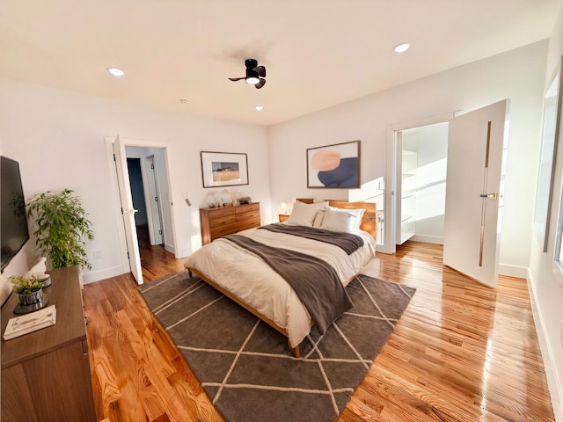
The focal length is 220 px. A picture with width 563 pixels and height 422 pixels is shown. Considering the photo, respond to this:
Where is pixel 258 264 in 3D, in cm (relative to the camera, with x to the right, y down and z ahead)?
(-23, 52, 219)

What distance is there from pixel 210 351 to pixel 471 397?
1808 millimetres

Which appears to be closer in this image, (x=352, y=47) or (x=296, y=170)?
(x=352, y=47)

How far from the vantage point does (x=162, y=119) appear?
378 cm

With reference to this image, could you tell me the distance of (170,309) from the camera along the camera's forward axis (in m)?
2.41

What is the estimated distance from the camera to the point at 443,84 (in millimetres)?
2971

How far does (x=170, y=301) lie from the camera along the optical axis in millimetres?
2564

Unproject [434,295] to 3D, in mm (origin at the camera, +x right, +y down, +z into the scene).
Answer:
(1691, 941, 2459)

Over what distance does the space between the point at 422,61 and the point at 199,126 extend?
3624mm

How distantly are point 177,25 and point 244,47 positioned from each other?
0.61 metres

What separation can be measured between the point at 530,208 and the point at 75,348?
168 inches

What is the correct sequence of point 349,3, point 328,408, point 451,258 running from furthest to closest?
point 451,258, point 349,3, point 328,408

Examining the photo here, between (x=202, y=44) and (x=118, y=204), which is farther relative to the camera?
(x=118, y=204)

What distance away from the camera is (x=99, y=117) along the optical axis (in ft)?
10.5

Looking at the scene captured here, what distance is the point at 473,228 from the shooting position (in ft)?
8.84

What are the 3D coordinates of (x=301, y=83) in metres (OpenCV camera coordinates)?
(0.27, -1.74, 3.03)

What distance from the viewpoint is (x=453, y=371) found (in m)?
1.55

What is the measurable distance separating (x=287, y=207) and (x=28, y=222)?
390 centimetres

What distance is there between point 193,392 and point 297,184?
13.2 feet

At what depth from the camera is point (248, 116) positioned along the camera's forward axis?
14.6ft

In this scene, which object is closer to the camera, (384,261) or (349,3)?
(349,3)

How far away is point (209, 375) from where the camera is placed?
5.23 feet

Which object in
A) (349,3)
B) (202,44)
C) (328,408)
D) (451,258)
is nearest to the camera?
(328,408)
